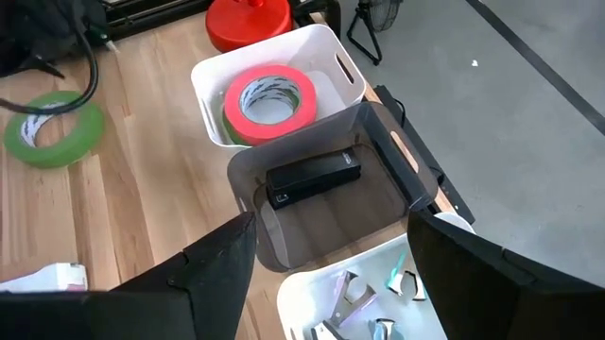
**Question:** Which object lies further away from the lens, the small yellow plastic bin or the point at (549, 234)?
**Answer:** Small yellow plastic bin not visible.

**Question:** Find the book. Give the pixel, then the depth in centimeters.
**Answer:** Not found.

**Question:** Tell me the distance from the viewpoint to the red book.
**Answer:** Can't see any red book.

**Question:** From this vantage point, how far off is the point at (454, 124)?
**Answer:** 145 centimetres.

